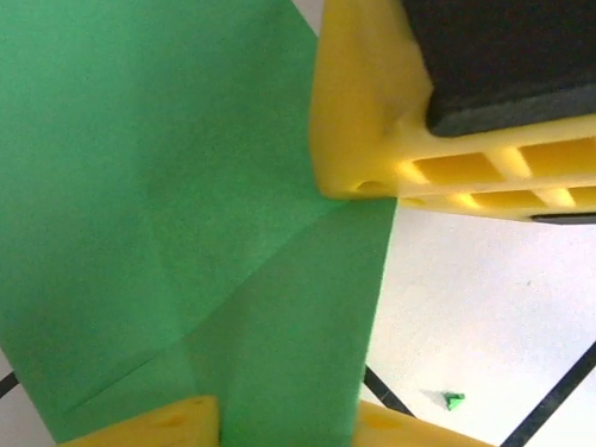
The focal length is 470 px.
From the viewpoint of this photo, the point at x=152, y=140 is 4.8 inches away.
From the viewpoint of this photo, the point at x=110, y=389 is 4.3 inches away.
From the viewpoint of this photo, the point at x=181, y=144 is 4.8 inches away.
